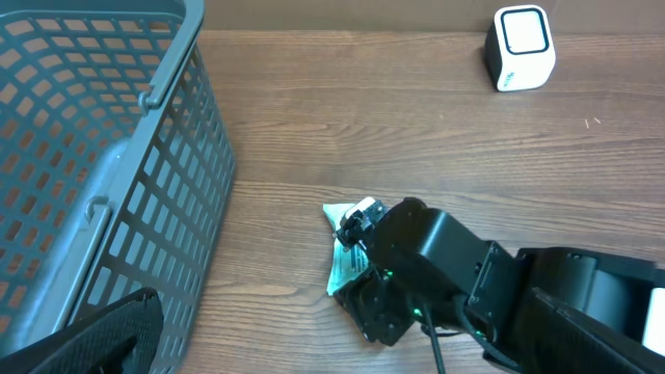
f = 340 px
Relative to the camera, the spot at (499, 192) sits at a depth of 51.2 cm.
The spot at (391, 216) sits 26.0 cm from the camera.
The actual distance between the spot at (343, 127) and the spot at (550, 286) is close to 43.3 cm.
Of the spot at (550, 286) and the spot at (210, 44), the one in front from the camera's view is the spot at (550, 286).
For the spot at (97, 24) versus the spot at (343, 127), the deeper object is the spot at (343, 127).
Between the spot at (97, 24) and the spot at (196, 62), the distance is 15.4 cm.
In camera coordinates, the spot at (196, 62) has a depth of 35.8 cm.
